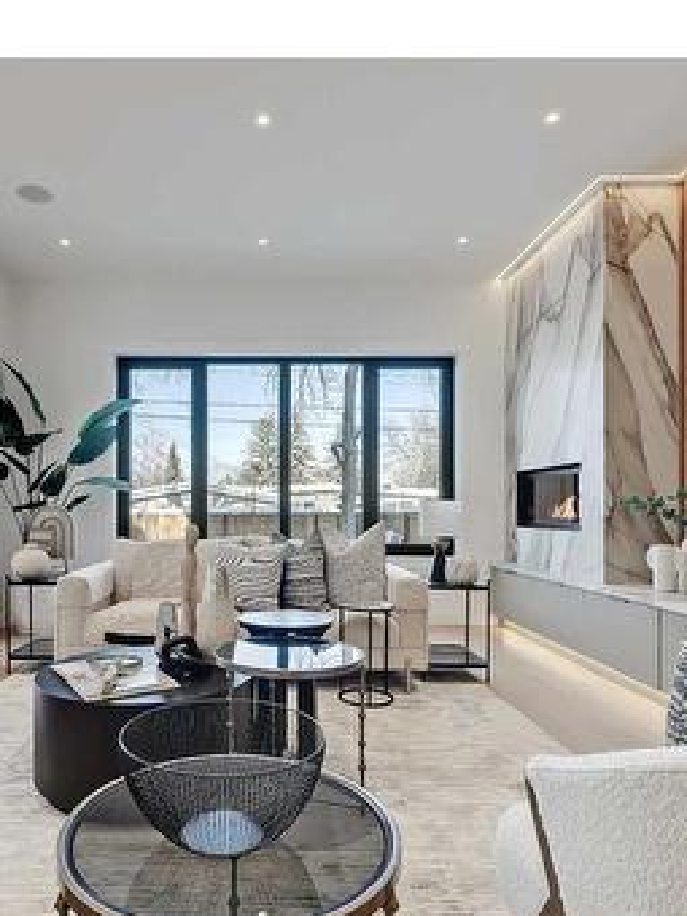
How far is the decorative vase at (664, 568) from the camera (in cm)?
372.7
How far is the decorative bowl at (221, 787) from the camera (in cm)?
116.4
